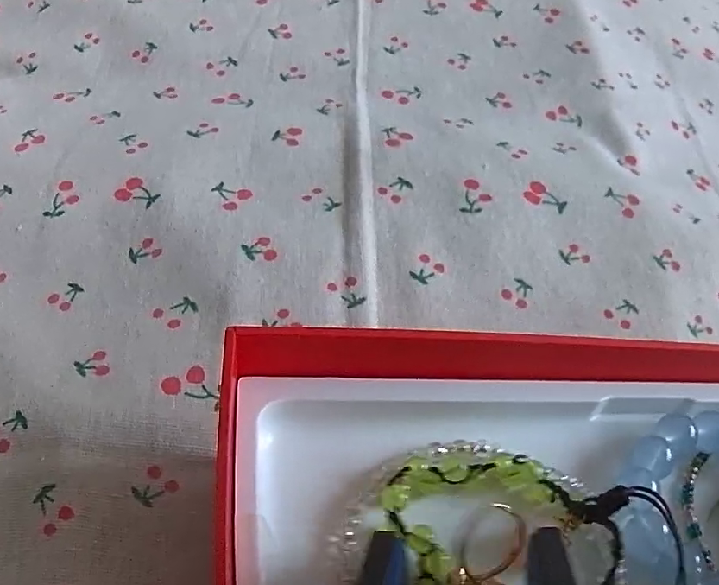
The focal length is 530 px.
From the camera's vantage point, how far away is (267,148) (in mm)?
254

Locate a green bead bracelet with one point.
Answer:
(473, 479)

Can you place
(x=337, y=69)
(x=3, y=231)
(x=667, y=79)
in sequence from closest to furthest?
1. (x=3, y=231)
2. (x=337, y=69)
3. (x=667, y=79)

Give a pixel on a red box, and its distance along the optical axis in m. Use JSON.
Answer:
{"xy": [386, 346], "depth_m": 0.138}

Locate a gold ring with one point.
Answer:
[487,566]

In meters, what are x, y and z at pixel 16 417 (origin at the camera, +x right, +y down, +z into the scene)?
(-0.103, 0.033, 0.166)

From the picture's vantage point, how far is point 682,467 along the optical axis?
0.142 m

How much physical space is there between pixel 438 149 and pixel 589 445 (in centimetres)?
15.5

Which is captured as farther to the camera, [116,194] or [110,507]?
[116,194]

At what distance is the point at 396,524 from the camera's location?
4.97 inches

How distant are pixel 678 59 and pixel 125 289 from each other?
0.339m

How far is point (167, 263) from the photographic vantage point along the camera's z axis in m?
0.210

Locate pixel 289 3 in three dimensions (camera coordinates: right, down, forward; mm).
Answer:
(-43, -155, 316)

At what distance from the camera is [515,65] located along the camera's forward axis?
314 mm

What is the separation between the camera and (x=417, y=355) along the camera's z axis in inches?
5.52

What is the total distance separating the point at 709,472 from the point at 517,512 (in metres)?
0.059

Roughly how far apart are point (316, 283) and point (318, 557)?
10.5 centimetres

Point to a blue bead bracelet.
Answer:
(690,441)

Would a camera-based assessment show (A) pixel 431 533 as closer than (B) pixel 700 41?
Yes

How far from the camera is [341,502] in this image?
0.424ft

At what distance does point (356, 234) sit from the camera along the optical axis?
22.7 cm
